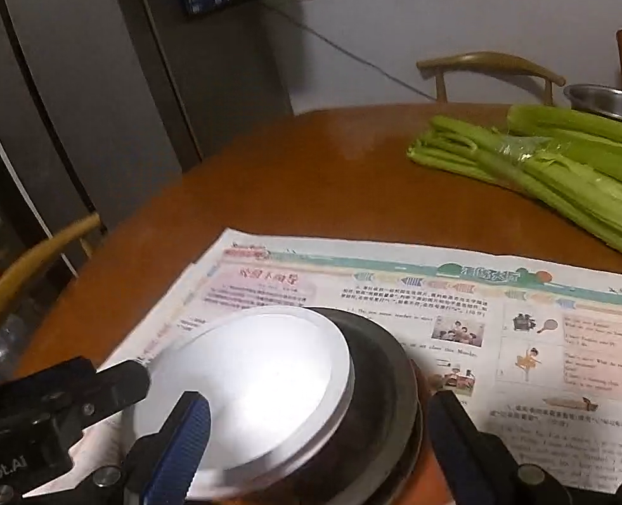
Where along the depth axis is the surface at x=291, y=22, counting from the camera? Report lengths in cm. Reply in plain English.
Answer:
Its depth is about 122.4 cm.
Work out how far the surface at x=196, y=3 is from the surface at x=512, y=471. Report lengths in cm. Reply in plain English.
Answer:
Roughly 107.3 cm in a straight line.
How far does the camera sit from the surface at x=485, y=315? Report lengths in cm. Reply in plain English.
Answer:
25.2 cm, roughly.
